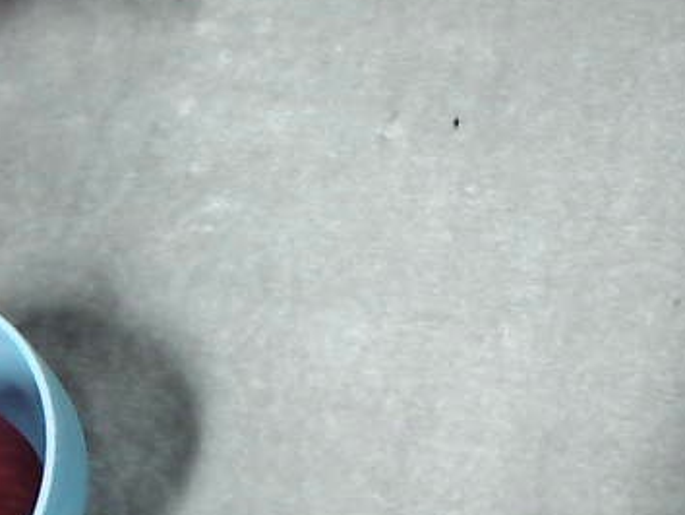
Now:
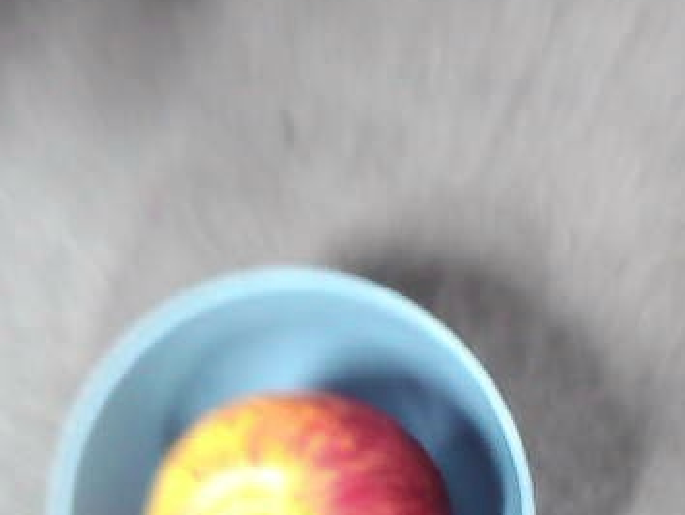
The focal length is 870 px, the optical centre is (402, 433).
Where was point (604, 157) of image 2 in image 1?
[145, 216]
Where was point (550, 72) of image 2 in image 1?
[101, 172]
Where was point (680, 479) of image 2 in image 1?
[230, 417]
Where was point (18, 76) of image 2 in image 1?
out of view
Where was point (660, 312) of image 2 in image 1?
[198, 306]
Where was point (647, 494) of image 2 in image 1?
[209, 435]
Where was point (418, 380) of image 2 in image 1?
[12, 383]
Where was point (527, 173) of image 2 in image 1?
[93, 238]
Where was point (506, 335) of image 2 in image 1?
[92, 350]
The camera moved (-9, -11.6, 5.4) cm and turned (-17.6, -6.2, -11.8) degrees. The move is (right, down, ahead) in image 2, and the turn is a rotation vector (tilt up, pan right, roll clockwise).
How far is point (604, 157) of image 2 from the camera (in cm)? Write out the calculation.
In image 1: (145, 216)
Lens distortion: small
With the camera's turn undone = (145, 216) rotated by (17.6, 6.2, 11.8) degrees = (300, -138)
Disparity in x = 300 − 604 = -304 px
Pixels from centre = 300 − 402 = -102 px
Depth = (focal length × move right − pixels from centre × move ahead) / disparity = (870 × (-9) − (-102) × 5.4) / (-304) = (-7830 − (-550.8)) / (-304) = -7279.2 / (-304) = 23.9 cm
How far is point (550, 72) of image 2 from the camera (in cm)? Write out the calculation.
In image 1: (101, 172)
Lens distortion: small
With the camera's turn undone = (101, 172) rotated by (17.6, 6.2, 11.8) degrees = (259, -203)
Disparity in x = 259 − 550 = -291 px
Pixels from centre = 259 − 402 = -143 px
Depth = (focal length × move right − pixels from centre × move ahead) / disparity = (870 × (-9) − (-143) × 5.4) / (-291) = (-7830 − (-772.2)) / (-291) = -7057.8 / (-291) = 24.3 cm
